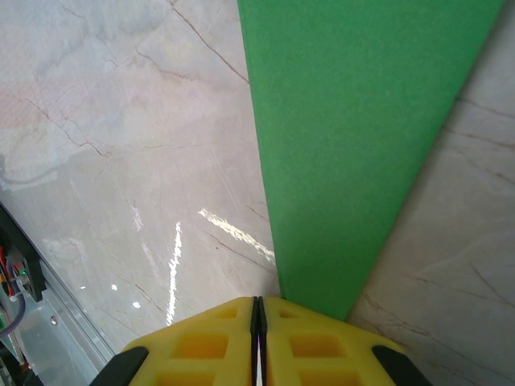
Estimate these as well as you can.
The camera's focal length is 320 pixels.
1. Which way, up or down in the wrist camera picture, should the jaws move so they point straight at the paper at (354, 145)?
up
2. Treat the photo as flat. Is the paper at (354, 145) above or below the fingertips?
above
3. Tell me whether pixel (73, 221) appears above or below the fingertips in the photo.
above
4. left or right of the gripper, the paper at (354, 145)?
right
